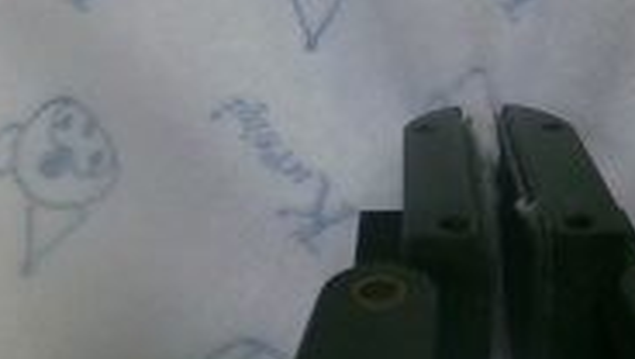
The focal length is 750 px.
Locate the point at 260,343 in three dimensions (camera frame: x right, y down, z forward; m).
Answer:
(-0.007, 0.022, 0.103)

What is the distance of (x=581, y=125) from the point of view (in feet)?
0.344

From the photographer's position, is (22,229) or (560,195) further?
(22,229)

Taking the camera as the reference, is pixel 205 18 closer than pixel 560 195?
No

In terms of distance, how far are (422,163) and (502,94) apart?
0.027 m

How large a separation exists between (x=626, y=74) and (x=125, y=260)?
0.257 ft

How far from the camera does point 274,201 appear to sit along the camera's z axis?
0.366 feet

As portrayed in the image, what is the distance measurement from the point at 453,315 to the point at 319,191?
1.52 inches

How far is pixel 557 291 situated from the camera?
0.242 feet

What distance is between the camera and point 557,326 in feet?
0.244

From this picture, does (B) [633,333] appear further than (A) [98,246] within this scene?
No

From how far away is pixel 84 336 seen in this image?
0.112 metres

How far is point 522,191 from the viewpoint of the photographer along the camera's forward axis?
0.273 feet

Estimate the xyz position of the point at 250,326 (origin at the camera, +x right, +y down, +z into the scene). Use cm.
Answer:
(-0.9, 1.9, 10.4)

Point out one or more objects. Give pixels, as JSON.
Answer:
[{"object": "hem", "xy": [484, 119]}]

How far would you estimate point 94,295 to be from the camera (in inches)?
4.49

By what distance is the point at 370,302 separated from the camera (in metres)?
0.069
